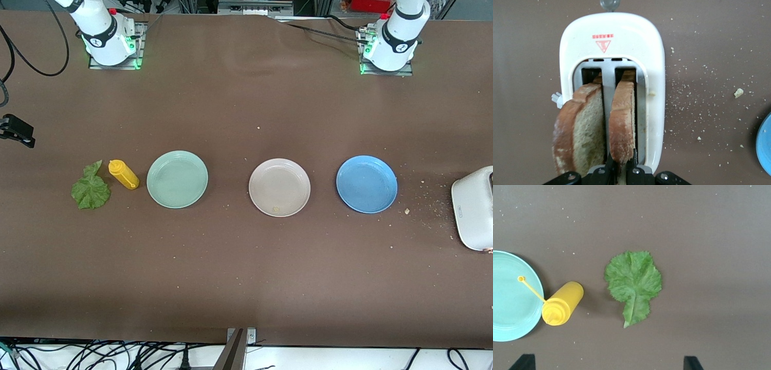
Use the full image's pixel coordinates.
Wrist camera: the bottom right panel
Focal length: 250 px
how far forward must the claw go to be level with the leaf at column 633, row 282 approximately 14.8 inches
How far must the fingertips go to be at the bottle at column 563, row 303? approximately 10.5 inches
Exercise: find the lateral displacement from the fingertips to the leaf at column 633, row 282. right 1.0 inches
